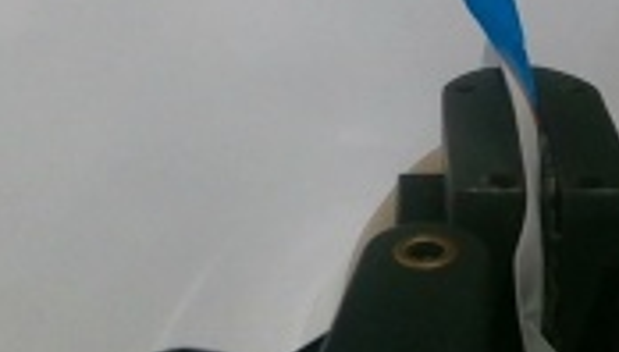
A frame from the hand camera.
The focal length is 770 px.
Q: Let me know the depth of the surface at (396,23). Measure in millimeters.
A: Roughly 273 millimeters.
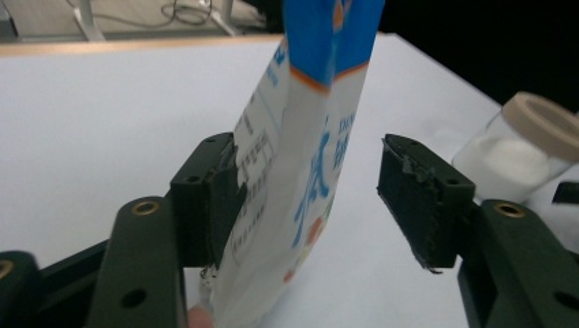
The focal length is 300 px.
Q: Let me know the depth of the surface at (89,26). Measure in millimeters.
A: Roughly 1404 millimeters.
